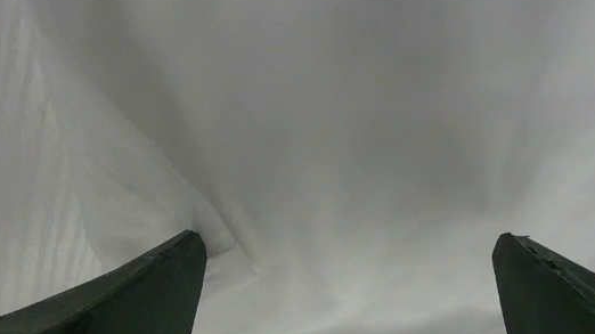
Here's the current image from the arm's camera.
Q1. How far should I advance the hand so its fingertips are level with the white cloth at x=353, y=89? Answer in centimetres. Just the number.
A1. 2.7

